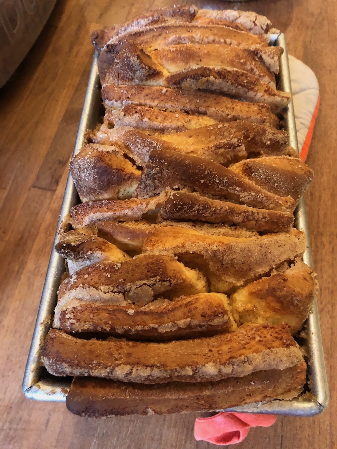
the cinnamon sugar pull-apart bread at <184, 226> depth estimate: 21.9 centimetres
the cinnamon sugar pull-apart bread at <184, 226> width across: 10.8 centimetres
